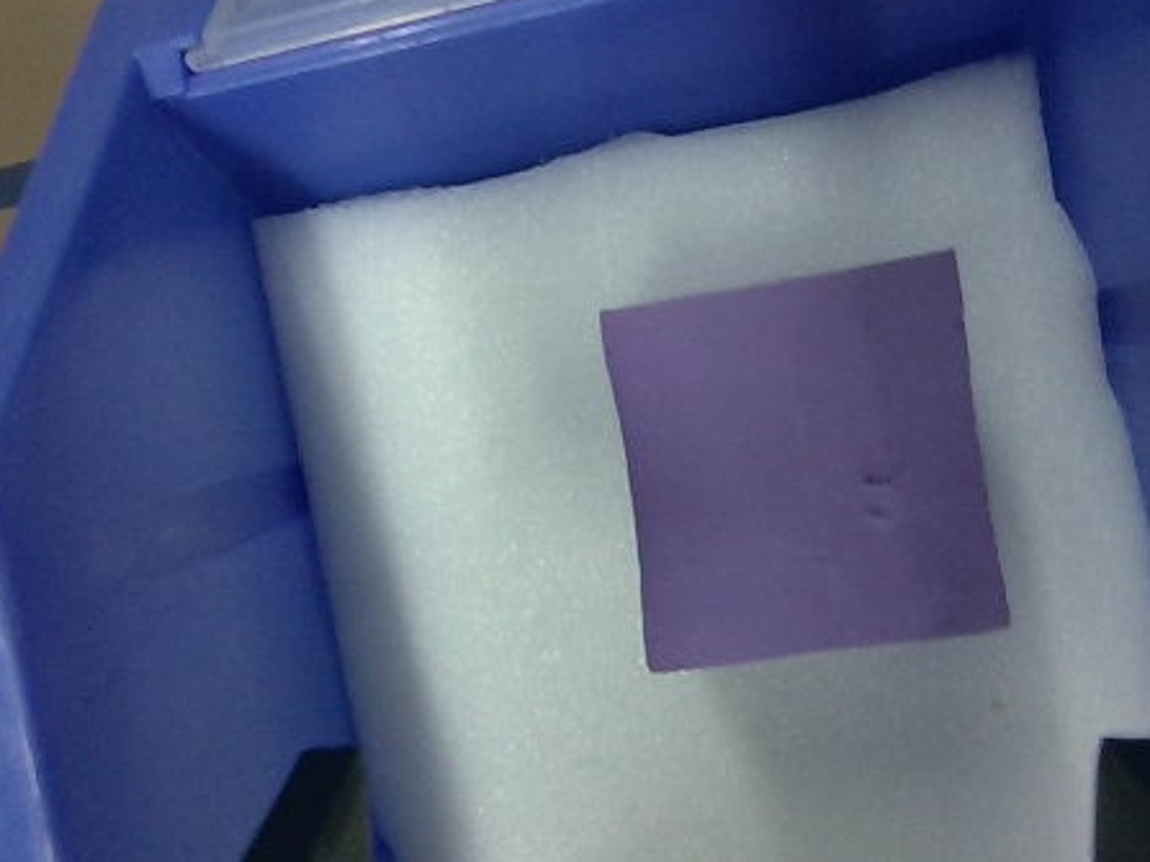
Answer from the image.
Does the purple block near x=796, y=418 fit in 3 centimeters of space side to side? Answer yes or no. No.
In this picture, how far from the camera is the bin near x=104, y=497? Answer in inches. Approx. 7.0 inches.
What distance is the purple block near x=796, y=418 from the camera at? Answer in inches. Approx. 7.5 inches.
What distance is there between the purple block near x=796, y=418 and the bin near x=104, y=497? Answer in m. Approx. 0.107 meters.
